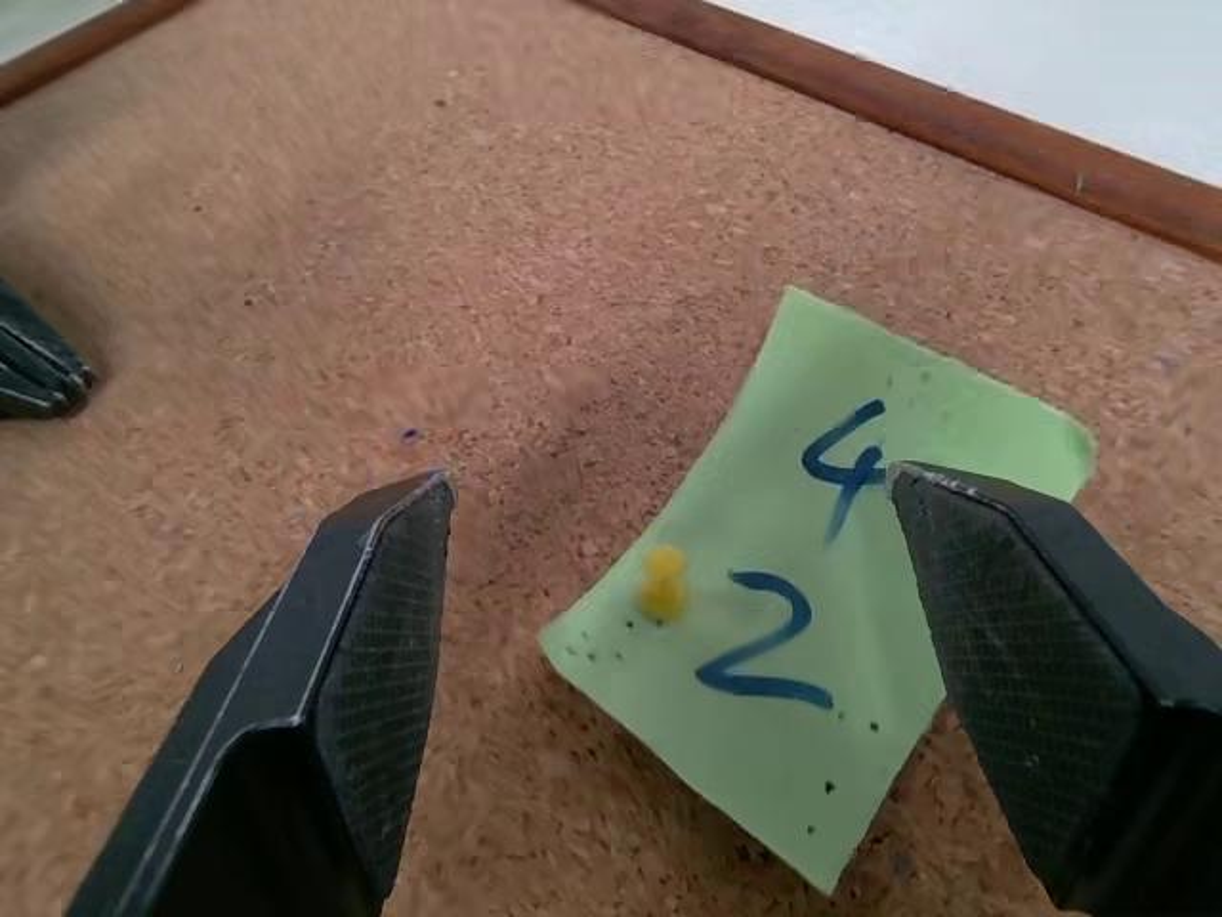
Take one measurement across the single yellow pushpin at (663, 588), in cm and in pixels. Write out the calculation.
Real size ≈ 1.2 cm
Edges: (663, 545), (663, 621)
Size in pixels = 621 - 545 = 76 px
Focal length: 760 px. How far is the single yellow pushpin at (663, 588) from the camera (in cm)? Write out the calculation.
Distance from the camera = focal length · real size / size in pixels = 760 · 1.2 / 76 = 12.0 cm
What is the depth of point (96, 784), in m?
0.114
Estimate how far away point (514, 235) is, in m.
0.169
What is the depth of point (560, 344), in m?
0.151
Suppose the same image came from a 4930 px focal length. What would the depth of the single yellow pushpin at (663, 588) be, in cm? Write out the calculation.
Distance from the camera = focal length · real size / size in pixels = 4930 · 1.2 / 76 = 77.8 cm
